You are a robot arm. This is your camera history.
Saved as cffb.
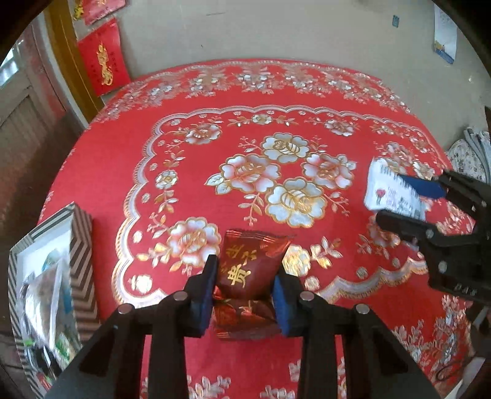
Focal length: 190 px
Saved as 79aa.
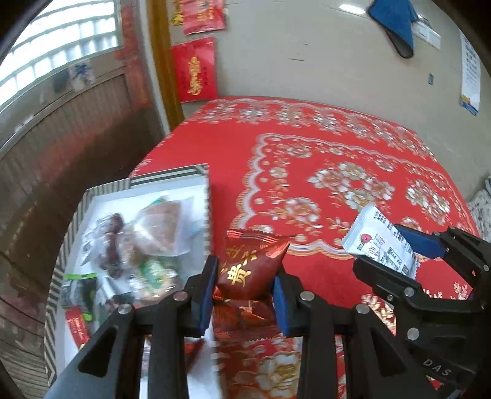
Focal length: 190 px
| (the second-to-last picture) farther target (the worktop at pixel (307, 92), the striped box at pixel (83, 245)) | the worktop |
